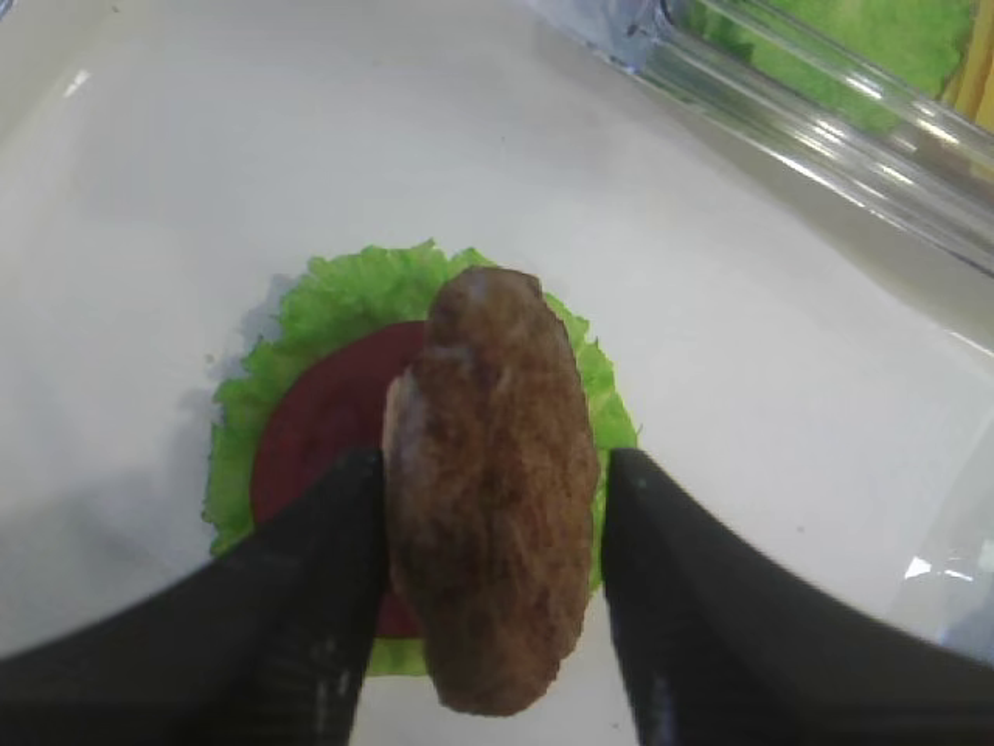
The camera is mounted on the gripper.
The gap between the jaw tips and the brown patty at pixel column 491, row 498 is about 1.4 cm.
